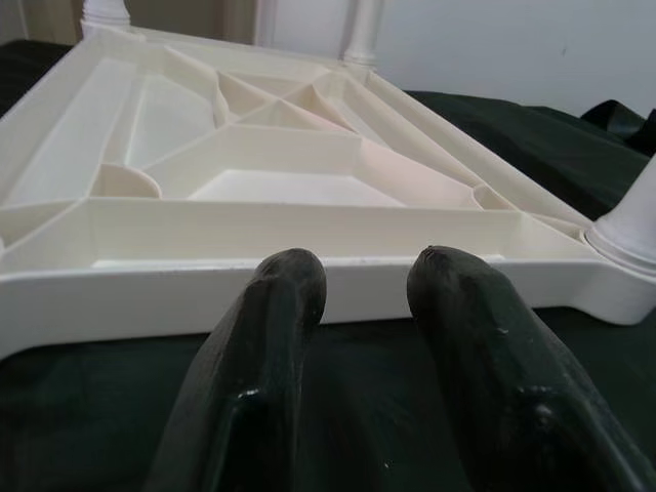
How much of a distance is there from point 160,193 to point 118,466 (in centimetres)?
11.3

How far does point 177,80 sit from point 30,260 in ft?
1.09

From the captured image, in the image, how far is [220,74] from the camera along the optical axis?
1.276ft

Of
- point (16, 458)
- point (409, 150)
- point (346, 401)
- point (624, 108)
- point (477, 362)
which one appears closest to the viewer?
point (477, 362)

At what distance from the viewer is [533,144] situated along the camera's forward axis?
0.47 metres

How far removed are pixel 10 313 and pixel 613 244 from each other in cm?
27.1

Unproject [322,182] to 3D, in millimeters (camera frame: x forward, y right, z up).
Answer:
(300, -6, 45)

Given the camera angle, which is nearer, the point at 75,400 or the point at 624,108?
the point at 75,400

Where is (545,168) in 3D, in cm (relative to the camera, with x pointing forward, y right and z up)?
(40.8, 21.2, 7.6)

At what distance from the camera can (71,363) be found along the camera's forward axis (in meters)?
0.14

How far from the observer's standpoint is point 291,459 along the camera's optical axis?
0.06m

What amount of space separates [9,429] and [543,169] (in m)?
0.43

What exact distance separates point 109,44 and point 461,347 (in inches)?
20.13

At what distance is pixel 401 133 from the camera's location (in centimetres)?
37.8

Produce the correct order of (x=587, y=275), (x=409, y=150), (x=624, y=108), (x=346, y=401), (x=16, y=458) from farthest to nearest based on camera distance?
(x=624, y=108) > (x=409, y=150) > (x=587, y=275) > (x=346, y=401) > (x=16, y=458)

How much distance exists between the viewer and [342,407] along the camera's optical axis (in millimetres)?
147

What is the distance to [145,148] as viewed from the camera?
10.97 inches

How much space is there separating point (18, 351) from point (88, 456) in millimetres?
49

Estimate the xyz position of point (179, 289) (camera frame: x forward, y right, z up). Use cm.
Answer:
(14.7, -5.3, -1.6)

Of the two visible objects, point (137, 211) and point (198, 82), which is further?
point (198, 82)

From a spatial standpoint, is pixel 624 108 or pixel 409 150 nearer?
pixel 409 150

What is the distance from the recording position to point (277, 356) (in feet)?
0.20

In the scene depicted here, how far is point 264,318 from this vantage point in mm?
67
